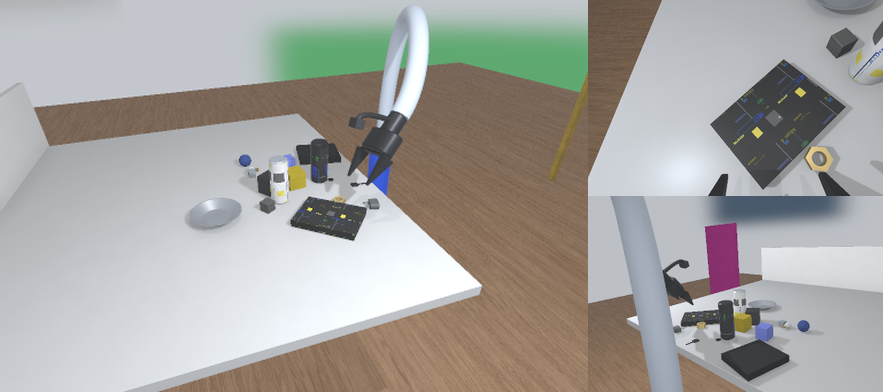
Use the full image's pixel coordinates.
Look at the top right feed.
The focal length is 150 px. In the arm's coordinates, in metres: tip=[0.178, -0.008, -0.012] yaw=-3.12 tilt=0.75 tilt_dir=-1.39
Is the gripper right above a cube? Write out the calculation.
Cube: at (842, 43)
Going straight down, the gripper lands at: (774, 169)
Error right in the image ≈ 0.122 m
Error up in the image ≈ 0.193 m
Image right, in the arm's axes = (cos(yaw), sin(yaw)) = (cos(-3.12), sin(-3.12)) = (-1.000, -0.022)
Image up, in the arm's axes = (-sin(yaw), cos(yaw)) = (0.022, -1.000)
Move = error right * image right + error up * image up = 0.122 * (-1.000, -0.022) + 0.193 * (0.022, -1.000) = (-0.118, -0.196) m
Goal = tip + move = (0.178, -0.008) + (-0.118, -0.196) = (0.060, -0.204) m
Distance to move = sqrt((-0.118)^2 + (-0.196)^2) = 0.229 m
Lined up (within 0.02 m)? 0.229 >= 0.02, so no
